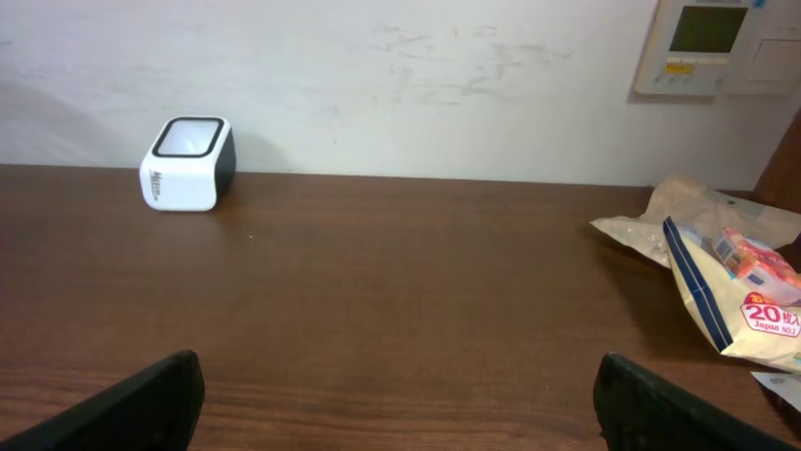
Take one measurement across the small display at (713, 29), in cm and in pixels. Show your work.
Physical size ≈ 7.7 cm
Opposite edges: (677, 28), (739, 30)
Size in the image = √((739 - 677)² + (30 - 28)²) = 62 px
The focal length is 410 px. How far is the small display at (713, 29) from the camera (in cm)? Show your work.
Distance = focal length × physical size / size in the image = 410 × 7.7 / 62 = 50.9 cm
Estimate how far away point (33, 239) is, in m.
0.45
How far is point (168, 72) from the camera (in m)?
0.56
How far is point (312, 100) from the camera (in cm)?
58.4
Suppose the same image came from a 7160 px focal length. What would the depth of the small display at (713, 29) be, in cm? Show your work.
Distance = focal length × physical size / size in the image = 7160 × 7.7 / 62 = 889.2 cm
